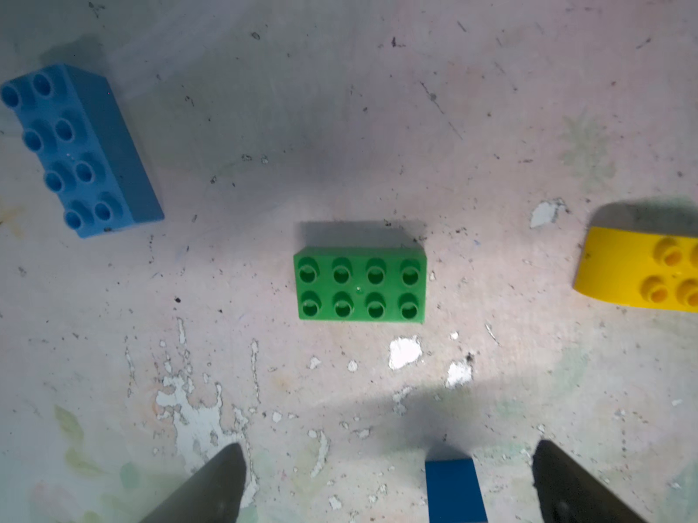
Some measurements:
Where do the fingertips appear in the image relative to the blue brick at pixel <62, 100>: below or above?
below

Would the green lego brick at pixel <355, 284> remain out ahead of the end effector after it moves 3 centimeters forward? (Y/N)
Y

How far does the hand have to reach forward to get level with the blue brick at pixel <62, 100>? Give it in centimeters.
approx. 8 centimeters

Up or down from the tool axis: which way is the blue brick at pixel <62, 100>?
up

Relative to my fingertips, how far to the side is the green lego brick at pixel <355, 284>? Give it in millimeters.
16 millimeters left

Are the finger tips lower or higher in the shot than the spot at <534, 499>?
higher

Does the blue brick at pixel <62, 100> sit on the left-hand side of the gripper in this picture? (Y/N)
Y

